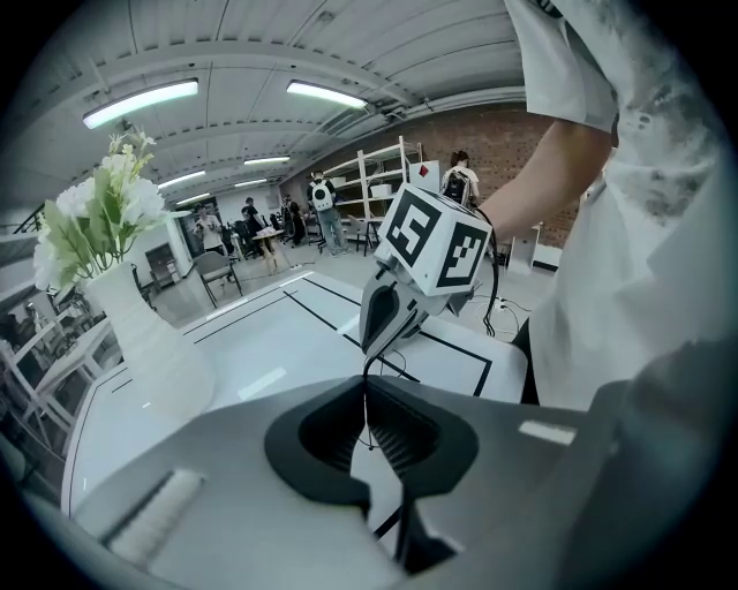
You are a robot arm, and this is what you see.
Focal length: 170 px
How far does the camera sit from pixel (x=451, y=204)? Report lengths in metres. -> 0.13
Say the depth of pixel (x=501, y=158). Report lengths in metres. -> 1.89
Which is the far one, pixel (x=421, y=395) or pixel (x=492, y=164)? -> pixel (x=492, y=164)
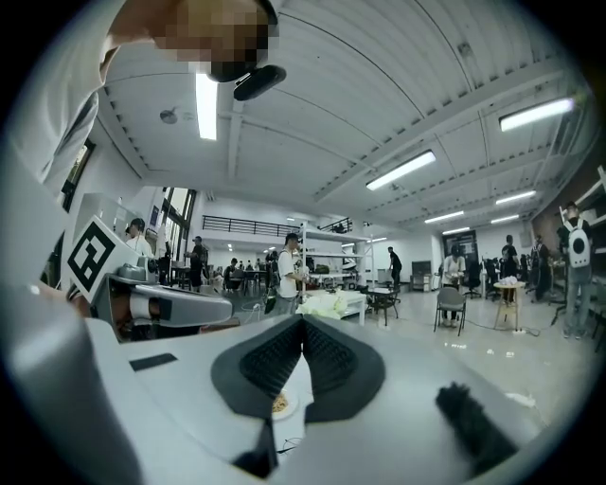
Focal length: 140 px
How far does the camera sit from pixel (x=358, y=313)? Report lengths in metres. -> 3.17
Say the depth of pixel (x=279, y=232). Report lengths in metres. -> 6.43
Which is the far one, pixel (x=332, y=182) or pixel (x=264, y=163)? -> pixel (x=332, y=182)
